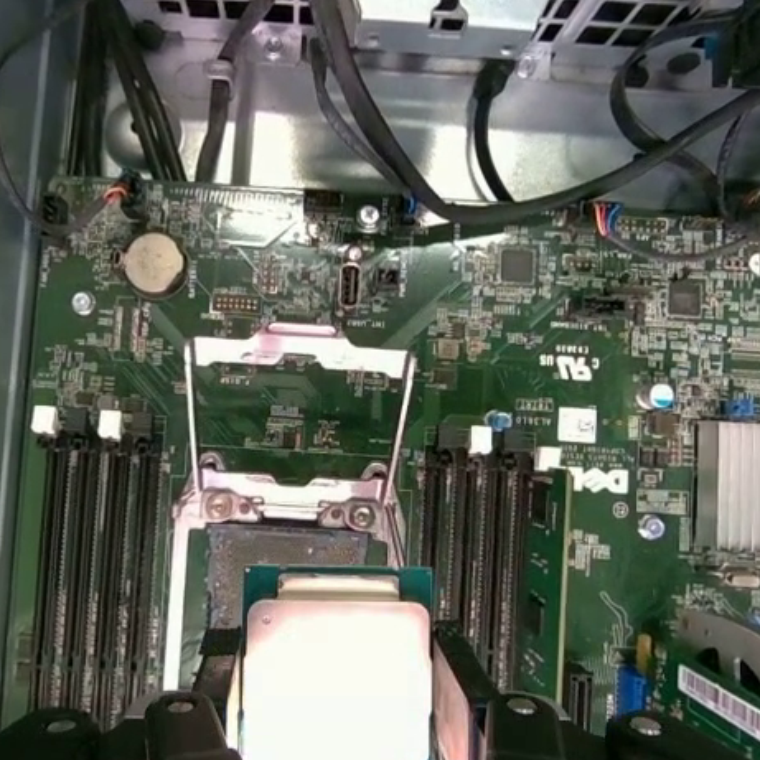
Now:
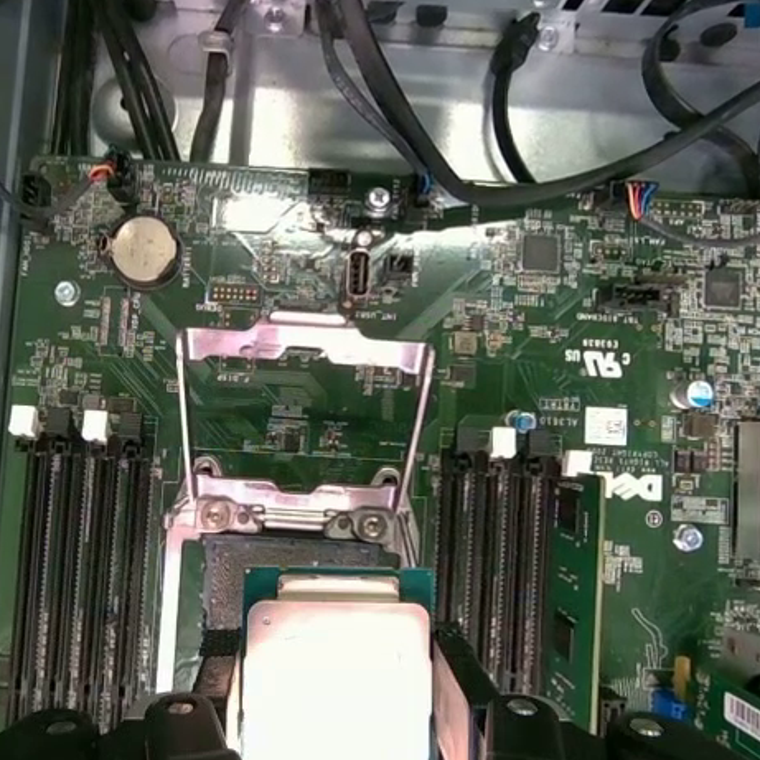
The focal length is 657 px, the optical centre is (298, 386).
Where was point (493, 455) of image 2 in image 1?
[472, 452]
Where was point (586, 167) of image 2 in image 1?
[560, 186]
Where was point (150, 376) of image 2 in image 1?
[159, 379]
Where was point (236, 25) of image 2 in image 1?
[238, 54]
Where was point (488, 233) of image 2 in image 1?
[469, 247]
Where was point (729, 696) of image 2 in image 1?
[682, 668]
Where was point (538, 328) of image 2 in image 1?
[515, 335]
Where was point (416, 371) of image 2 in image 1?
[400, 376]
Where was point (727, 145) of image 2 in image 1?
[689, 167]
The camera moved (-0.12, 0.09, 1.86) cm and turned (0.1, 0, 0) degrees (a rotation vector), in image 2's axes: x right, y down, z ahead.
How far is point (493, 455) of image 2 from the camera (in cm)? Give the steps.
Same point in image 1: (472, 452)
Lens distortion: small
Corrected for the turn = (472, 452) rotated by (-0.1, 0, 0) degrees = (472, 453)
Shift in x = 472 − 493 = -21 px
Pixels from centre = 472 − 298 = 174 px
Depth = (focal length × move right − pixels from centre × move ahead) / shift = (657 × (-0.12) − 174 × 1.86) / (-21) = (-78.84 − 323.64) / (-21) = -402.48 / (-21) = 19.2 cm
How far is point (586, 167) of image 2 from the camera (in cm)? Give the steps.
Same point in image 1: (560, 186)
Lens distortion: small
Corrected for the turn = (560, 186) rotated by (-0.1, 0, 0) degrees = (560, 187)
Shift in x = 560 − 586 = -26 px
Pixels from centre = 560 − 298 = 262 px
Depth = (focal length × move right − pixels from centre × move ahead) / shift = (657 × (-0.12) − 262 × 1.86) / (-26) = (-78.84 − 487.32) / (-26) = -566.16 / (-26) = 21.8 cm
